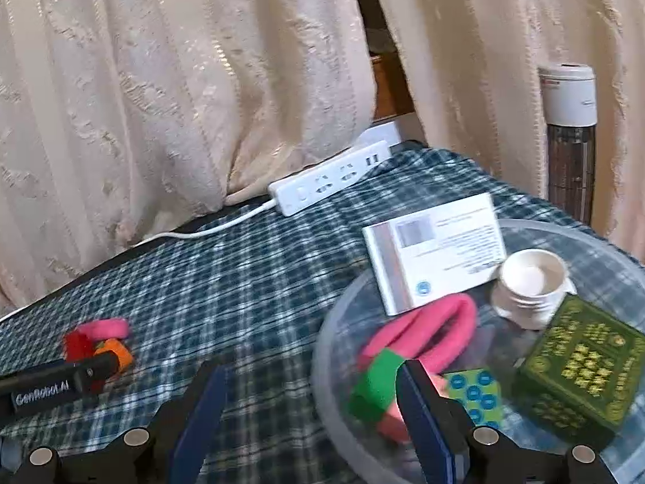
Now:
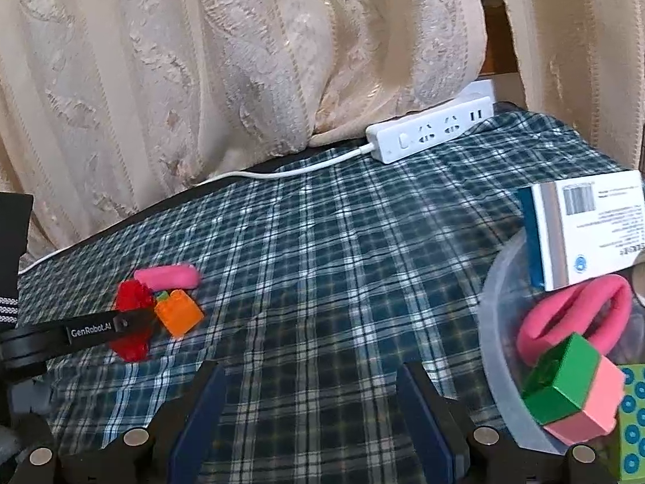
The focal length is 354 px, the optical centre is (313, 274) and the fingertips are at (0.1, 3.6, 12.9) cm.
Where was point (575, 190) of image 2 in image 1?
[410, 224]
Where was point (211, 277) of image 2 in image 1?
[139, 327]
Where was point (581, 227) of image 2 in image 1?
[420, 256]
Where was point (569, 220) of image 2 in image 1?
[406, 251]
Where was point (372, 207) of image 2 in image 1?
[268, 257]
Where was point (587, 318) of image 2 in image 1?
[424, 336]
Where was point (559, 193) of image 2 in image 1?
[392, 230]
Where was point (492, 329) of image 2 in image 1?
[324, 353]
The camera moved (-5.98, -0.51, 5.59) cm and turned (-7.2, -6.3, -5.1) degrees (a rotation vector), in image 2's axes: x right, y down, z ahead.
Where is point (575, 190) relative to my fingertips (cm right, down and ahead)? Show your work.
In image 1: (410, 224)
Lens distortion: too large to triangulate
Estimated depth ≈ 16.2 cm
Right of the camera ≈ 15.4 cm
Down from the camera ≈ -5.0 cm
Offset = (right, down, depth) − fingertips = (15.4, -5.0, 16.2) − (0.1, 3.6, 12.9) = (15.3, -8.6, 3.3) cm
Would the fingertips close on that exact spot? no
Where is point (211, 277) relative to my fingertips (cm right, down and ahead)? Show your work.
In image 1: (139, 327)
Lens distortion: too large to triangulate
Estimated depth ≈ 32.8 cm
Right of the camera ≈ -9.8 cm
Down from the camera ≈ 0.2 cm
Offset = (right, down, depth) − fingertips = (-9.8, 0.2, 32.8) − (0.1, 3.6, 12.9) = (-9.9, -3.4, 19.9) cm
Would the fingertips close on that exact spot? no
